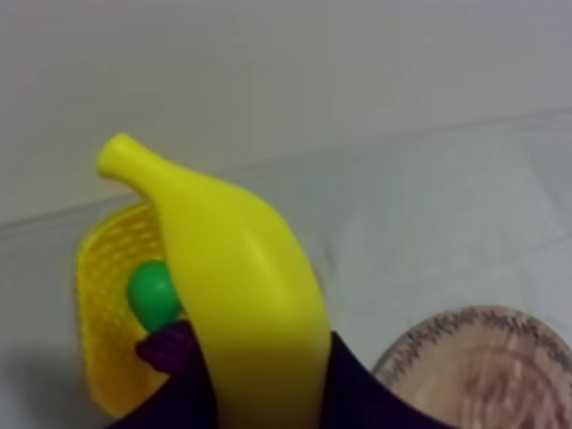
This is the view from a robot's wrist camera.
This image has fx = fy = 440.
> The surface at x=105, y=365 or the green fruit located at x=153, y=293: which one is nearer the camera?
Going with the surface at x=105, y=365.
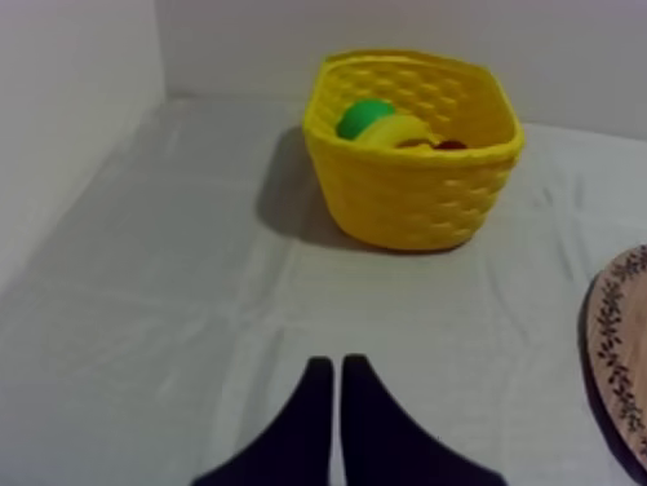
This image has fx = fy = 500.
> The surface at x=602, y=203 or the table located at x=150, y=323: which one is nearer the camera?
Going with the table located at x=150, y=323.
